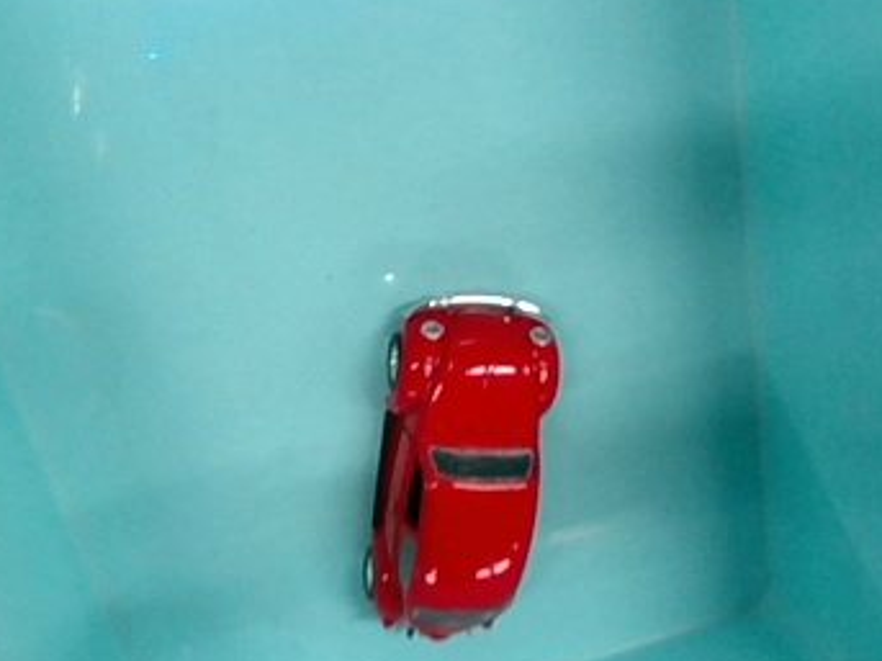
1. Looking at the red beetle toy, how wide is it? (in inches)
1.8 inches
2. What's the biggest dimension of the red beetle toy? (in inches)
4.0 inches
3. Where along the depth axis is the red beetle toy, counting from the camera? (in inches)
10.9 inches
4. Find the distance between the blue box and the camera. (in inches)
10.6 inches
